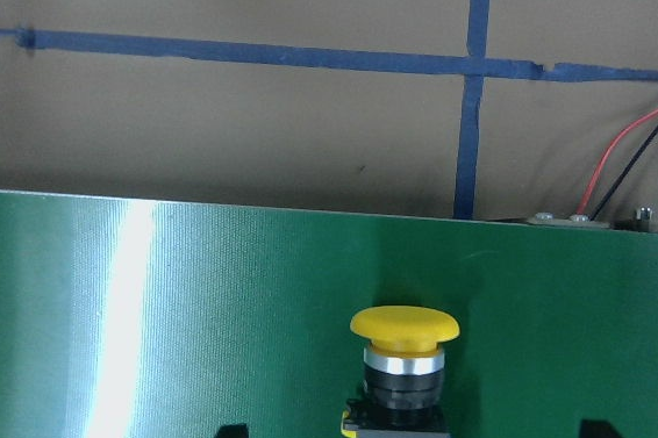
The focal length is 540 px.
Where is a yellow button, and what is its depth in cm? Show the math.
Pixel: (400, 330)
Edges: (353, 331), (458, 331)
Apparent size = 458 - 353 = 105 px
Physical size ≈ 3.9 cm
Depth = focal length · physical size / apparent size = 540 · 3.9 / 105 = 20.1 cm
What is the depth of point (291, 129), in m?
0.282
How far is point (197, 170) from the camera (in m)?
0.283
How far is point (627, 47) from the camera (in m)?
0.281
